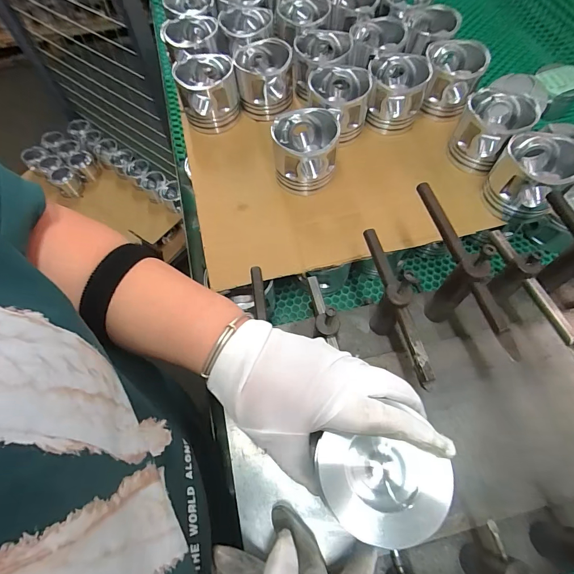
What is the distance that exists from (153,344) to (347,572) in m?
0.202

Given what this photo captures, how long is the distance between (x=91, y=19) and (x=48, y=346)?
42.02 inches

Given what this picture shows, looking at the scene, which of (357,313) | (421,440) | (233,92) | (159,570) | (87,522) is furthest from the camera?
(233,92)

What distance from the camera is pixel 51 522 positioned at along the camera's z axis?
116 millimetres

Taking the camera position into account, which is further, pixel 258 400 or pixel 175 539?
pixel 258 400

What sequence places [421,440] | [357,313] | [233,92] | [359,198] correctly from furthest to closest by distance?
[233,92]
[359,198]
[357,313]
[421,440]

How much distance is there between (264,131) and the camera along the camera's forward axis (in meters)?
0.541

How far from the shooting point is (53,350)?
0.463 feet

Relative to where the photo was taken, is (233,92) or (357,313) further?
(233,92)

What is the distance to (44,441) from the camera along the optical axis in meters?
0.123

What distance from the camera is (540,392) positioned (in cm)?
31.6

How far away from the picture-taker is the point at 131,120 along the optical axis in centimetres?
112.2

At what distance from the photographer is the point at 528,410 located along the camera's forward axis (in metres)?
0.308

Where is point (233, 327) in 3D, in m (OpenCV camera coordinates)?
(-0.038, 0.029, 0.248)

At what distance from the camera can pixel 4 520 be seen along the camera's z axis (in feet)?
0.354

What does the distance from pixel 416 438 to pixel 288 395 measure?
83mm

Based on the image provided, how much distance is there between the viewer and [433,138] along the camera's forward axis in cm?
51.8

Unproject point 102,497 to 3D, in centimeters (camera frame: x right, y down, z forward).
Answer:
(-7.2, 8.2, 13.5)

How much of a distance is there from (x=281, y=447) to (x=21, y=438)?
0.162m

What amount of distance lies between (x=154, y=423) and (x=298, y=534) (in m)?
0.136

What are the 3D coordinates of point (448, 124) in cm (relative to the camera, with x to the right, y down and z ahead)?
(24.8, -25.0, 53.2)

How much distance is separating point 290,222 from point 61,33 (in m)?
1.077

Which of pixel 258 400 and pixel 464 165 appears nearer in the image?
pixel 258 400
